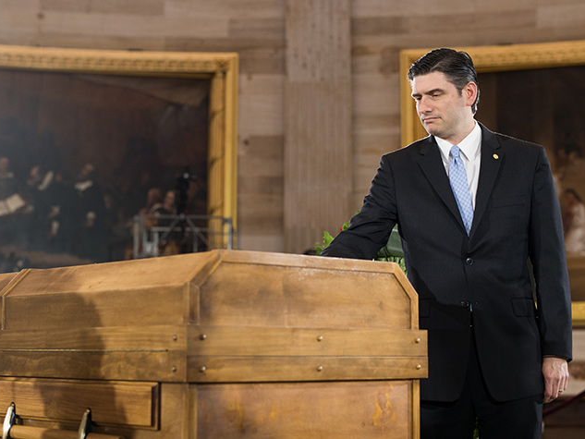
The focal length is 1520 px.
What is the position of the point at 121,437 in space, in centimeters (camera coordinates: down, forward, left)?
(51, 356, 40)

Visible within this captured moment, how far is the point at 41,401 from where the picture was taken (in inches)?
160

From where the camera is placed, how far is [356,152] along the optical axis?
18.7 metres

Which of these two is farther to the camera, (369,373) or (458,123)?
(458,123)

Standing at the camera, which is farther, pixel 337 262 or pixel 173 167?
pixel 173 167

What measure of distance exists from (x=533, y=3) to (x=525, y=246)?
1341 cm

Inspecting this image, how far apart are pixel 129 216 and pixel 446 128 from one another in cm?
1322

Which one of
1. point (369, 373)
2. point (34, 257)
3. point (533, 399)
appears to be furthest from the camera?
point (34, 257)

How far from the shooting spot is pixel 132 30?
1892 centimetres

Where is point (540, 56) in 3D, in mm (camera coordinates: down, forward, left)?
(-1910, 17826, -2908)

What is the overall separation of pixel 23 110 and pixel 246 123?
2733mm

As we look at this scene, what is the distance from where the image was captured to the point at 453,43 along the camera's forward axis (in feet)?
60.9

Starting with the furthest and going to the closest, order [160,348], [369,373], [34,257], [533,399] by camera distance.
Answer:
1. [34,257]
2. [533,399]
3. [369,373]
4. [160,348]

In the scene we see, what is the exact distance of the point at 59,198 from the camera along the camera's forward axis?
18409mm

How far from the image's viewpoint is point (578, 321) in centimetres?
1707

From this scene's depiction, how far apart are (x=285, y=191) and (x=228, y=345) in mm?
14961

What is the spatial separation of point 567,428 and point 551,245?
462 inches

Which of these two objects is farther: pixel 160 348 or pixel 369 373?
pixel 369 373

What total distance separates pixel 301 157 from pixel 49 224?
314 centimetres

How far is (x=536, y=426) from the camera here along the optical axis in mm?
5069

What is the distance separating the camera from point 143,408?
11.3ft

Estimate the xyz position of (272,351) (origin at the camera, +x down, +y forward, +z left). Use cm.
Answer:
(32, 370, 5)

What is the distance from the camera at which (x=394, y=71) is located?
18.8m
